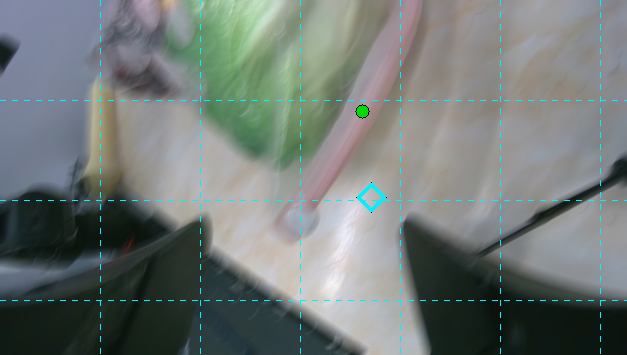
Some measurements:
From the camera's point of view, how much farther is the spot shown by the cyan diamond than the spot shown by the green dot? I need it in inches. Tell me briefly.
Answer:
My estimate is 2.6 in.
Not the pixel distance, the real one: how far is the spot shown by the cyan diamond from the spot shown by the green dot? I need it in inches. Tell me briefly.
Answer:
Somewhere around 3.5 in.
